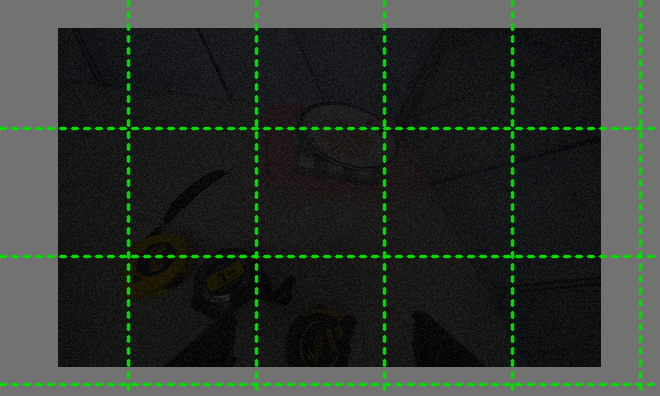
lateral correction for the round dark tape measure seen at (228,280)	Left
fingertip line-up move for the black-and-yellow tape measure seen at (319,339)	Left: 0.006 m / down: 0.091 m
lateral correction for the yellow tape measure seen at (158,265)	Left
